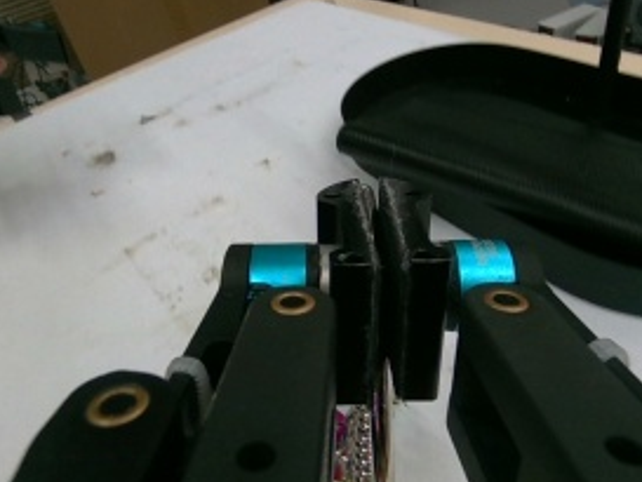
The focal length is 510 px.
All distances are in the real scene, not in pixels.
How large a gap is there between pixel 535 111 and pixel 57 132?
43.9cm

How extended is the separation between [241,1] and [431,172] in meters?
1.855

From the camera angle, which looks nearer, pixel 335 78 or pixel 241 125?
pixel 241 125

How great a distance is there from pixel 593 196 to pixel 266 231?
185mm

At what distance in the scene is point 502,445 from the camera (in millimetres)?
71

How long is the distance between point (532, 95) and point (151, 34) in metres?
1.722

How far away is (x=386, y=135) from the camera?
28.1 centimetres

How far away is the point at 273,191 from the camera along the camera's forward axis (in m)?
0.356

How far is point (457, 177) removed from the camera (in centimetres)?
25.8

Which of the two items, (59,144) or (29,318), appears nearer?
(29,318)

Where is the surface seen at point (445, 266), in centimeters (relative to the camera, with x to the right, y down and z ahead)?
(2.1, 0.4, 8.6)

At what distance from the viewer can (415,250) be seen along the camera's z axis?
0.291 ft

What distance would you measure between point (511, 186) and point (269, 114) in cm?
25.9

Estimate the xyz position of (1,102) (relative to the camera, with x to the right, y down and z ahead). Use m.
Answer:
(-0.188, -0.082, 0.304)

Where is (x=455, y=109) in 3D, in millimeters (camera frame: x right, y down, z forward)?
(103, -101, 392)

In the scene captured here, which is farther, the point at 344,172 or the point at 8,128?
the point at 8,128

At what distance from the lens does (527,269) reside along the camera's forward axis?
0.090 metres

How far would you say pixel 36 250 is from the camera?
361mm

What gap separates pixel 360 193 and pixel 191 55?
0.552 m

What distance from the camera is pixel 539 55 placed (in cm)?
36.5

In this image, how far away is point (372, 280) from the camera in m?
0.087

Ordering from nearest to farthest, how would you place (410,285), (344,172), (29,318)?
(410,285) < (29,318) < (344,172)

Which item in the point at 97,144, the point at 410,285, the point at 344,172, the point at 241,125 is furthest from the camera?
the point at 97,144
